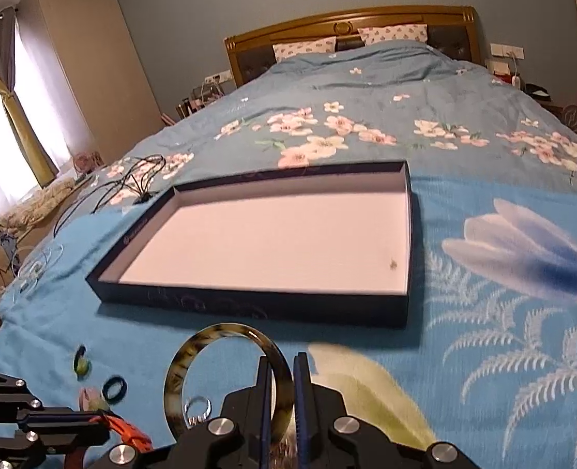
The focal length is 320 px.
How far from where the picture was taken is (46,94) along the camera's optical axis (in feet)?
6.375

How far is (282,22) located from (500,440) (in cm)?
248.6

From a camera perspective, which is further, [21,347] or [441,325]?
[21,347]

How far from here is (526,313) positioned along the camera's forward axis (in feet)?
0.538

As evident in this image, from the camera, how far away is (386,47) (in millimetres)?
1596

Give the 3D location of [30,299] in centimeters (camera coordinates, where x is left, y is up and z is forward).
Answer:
(37.4, -7.5, 34.2)

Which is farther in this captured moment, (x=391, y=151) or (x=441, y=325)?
(x=391, y=151)

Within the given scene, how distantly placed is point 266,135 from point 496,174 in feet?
1.583

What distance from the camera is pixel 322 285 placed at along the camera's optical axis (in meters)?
0.233

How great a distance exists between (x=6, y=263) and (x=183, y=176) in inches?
70.73

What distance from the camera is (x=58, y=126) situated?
6.972 feet

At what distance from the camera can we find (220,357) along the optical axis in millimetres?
200

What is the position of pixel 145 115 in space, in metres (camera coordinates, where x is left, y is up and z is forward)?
(1.315, 1.176, 2.641)

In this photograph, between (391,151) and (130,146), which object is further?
(130,146)

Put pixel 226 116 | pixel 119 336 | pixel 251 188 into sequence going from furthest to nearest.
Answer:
pixel 226 116, pixel 251 188, pixel 119 336

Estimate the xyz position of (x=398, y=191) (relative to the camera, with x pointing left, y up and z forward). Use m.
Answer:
(-0.113, 0.047, 0.316)

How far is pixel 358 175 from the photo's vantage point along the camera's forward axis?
32.9cm

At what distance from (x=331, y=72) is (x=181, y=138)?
0.941m

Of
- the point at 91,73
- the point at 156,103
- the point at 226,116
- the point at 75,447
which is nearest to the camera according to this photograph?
the point at 75,447

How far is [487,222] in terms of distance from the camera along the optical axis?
0.246m

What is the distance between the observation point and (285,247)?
28.2 cm

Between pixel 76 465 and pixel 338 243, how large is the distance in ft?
0.870

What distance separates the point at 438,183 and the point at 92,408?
0.372 metres
